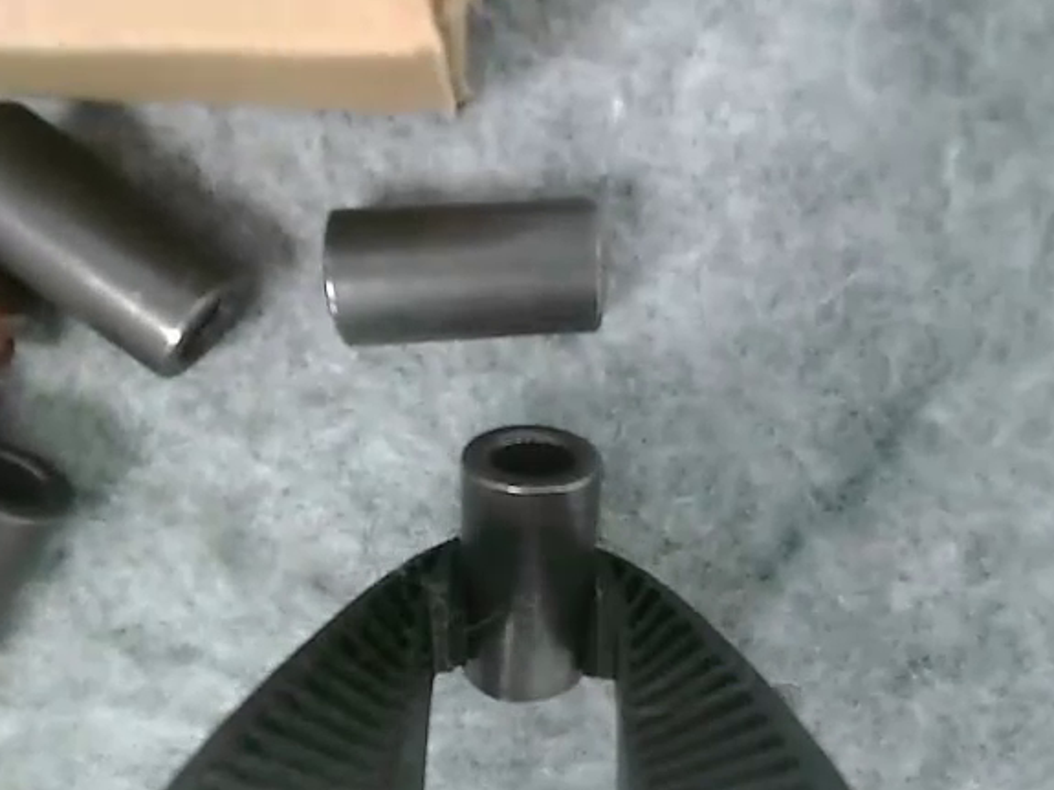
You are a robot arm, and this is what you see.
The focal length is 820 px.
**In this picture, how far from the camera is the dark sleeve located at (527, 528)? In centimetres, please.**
10.3 cm.

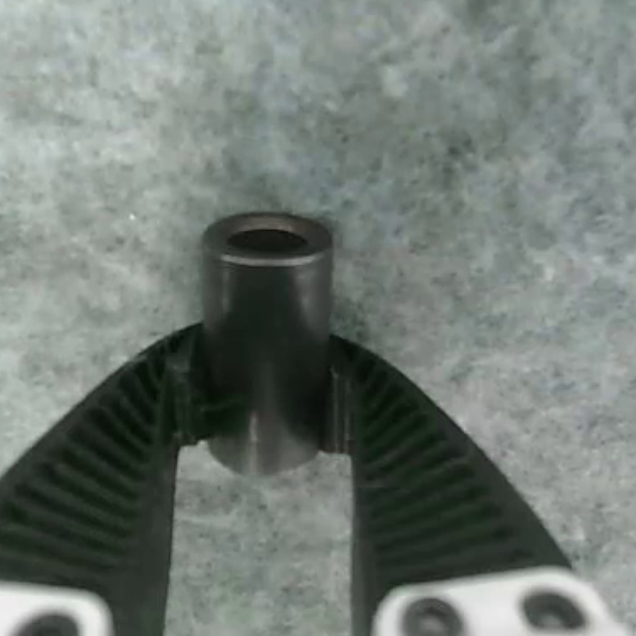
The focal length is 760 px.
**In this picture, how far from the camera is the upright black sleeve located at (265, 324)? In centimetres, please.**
10.3 cm.

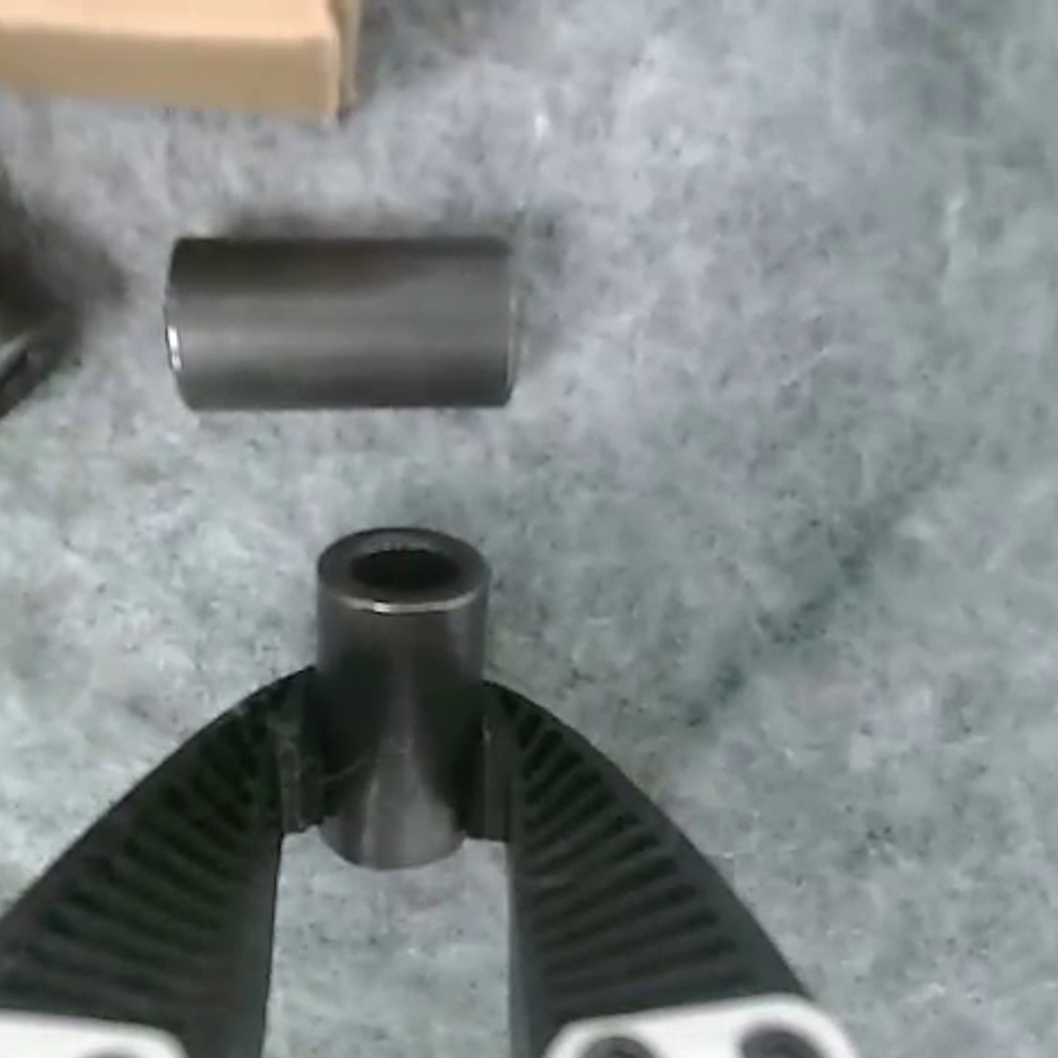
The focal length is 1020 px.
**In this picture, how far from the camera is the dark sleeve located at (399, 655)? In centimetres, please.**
10.3 cm.

